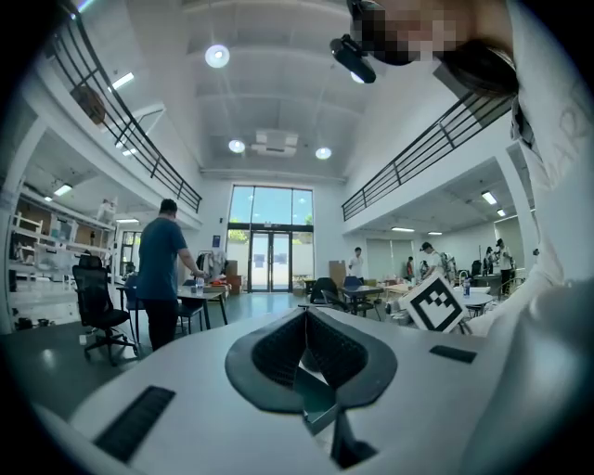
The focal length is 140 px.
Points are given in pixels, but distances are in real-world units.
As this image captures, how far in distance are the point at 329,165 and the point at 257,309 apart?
614.8 cm

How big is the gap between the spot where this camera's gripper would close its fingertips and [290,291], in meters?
5.325

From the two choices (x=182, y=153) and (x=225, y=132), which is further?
(x=225, y=132)

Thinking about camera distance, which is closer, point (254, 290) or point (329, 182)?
point (254, 290)

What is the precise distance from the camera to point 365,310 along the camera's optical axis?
2478mm

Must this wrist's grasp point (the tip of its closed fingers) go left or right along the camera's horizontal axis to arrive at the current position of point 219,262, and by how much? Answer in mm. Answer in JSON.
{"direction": "left", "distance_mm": 2808}

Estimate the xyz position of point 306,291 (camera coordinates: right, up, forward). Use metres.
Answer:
(0.206, -1.901, 4.782)

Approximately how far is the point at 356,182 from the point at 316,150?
193.6cm

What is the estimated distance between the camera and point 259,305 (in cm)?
350.7

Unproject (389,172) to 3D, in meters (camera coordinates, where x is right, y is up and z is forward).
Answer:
(2.457, 1.845, 3.317)

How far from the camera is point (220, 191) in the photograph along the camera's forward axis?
16.870 feet

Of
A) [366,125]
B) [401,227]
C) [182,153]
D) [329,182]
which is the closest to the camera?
[182,153]

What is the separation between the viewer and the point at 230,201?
17.051 ft

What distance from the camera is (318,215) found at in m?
5.617

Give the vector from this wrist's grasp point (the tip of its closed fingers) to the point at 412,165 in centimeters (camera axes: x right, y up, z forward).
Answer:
(276.0, 186.1, 259.8)

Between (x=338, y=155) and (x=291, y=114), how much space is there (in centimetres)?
255.5

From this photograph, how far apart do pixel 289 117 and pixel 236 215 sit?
13.357 feet

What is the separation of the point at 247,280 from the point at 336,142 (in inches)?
248.06

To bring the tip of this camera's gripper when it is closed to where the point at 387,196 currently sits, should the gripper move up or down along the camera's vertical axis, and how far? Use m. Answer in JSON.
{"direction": "up", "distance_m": 1.256}

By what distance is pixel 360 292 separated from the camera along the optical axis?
2.338m

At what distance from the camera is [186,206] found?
3.814m

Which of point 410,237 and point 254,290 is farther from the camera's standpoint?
point 410,237

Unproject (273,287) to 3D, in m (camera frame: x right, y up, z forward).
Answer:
(-1.022, -1.820, 4.995)

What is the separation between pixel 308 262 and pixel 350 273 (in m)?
1.692

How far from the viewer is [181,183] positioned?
3.557 metres

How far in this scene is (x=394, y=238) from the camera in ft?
19.499

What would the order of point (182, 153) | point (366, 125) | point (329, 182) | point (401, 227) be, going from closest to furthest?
1. point (182, 153)
2. point (366, 125)
3. point (401, 227)
4. point (329, 182)
